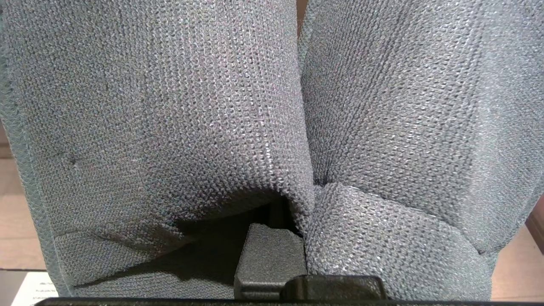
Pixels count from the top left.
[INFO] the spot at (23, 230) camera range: 28 inches
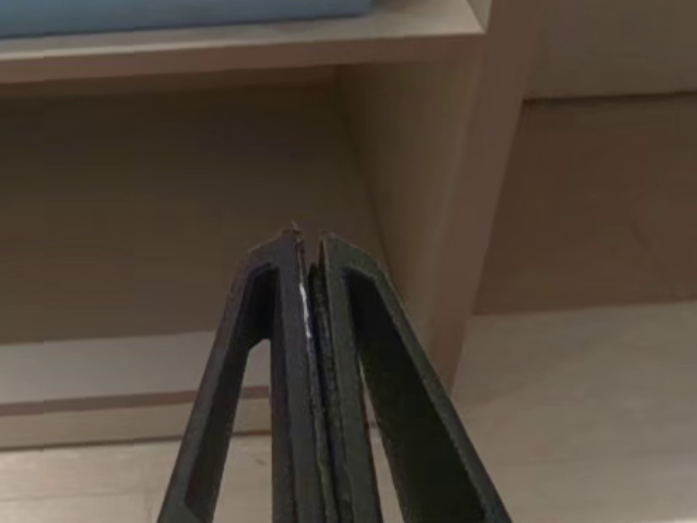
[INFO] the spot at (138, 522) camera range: 32 inches
